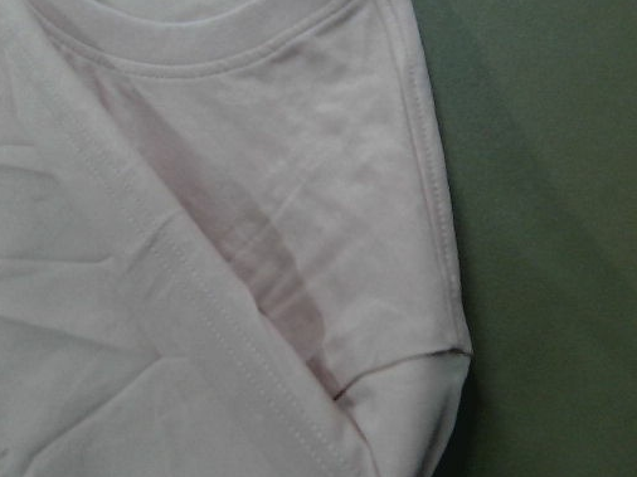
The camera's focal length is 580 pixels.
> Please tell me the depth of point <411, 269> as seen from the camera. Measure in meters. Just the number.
0.189
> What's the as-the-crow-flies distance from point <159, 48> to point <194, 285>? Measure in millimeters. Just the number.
87
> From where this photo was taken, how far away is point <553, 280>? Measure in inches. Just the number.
7.3
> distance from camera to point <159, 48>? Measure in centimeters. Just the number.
21.1
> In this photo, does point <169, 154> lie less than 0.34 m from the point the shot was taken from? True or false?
True
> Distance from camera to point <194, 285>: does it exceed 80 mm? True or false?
True
